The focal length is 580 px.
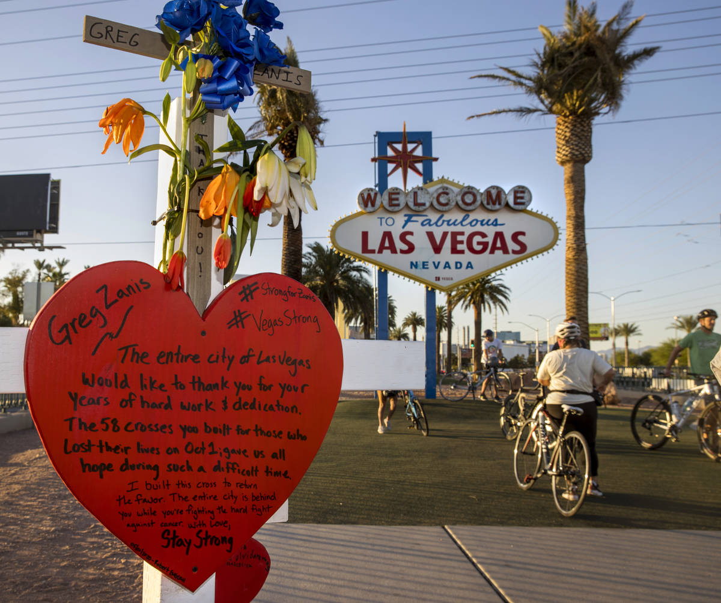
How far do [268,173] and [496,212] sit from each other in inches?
515

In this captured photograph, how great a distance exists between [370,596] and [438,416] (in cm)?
895

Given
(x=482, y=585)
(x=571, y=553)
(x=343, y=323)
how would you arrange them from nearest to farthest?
(x=482, y=585)
(x=571, y=553)
(x=343, y=323)

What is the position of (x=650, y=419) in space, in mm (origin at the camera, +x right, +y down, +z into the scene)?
(4156, 1693, 8328)

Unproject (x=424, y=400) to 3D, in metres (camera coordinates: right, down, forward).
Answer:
(1.62, 2.51, 14.67)

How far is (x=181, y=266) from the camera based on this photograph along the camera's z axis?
1360mm

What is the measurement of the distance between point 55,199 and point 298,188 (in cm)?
3302

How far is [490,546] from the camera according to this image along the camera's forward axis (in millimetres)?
3945

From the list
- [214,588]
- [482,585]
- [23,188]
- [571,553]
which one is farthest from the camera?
[23,188]

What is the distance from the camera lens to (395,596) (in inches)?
121

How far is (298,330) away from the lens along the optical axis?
1401mm

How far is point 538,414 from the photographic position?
5.82 m

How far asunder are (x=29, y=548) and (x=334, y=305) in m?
26.5

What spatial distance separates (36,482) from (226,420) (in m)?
5.97

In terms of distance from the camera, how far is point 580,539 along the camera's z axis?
13.8 ft

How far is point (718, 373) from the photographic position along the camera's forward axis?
3.92 metres

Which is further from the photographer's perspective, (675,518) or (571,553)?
(675,518)

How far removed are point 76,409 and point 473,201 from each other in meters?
13.3

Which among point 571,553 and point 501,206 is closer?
point 571,553

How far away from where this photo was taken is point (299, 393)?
140 cm

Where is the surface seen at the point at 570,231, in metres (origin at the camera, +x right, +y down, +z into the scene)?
(5.92, -1.97, 16.38)

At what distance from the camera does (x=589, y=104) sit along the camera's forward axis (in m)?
16.7

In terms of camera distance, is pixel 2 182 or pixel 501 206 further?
pixel 2 182
